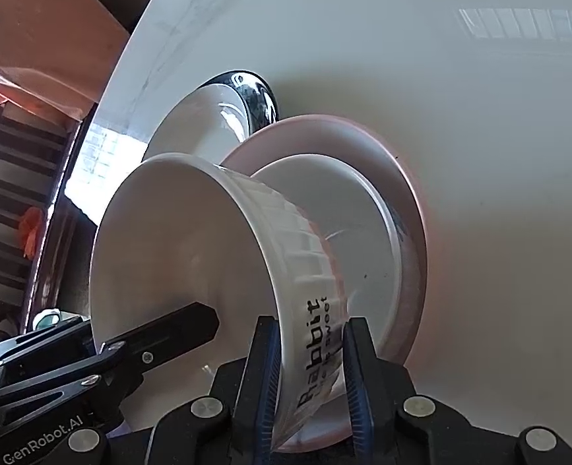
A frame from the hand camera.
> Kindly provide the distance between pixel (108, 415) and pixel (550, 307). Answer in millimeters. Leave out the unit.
191
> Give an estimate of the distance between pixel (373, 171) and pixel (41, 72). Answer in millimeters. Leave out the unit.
2297
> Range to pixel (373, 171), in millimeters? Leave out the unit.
155
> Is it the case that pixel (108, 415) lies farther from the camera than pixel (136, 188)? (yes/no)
no
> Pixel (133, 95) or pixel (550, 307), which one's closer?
pixel (550, 307)
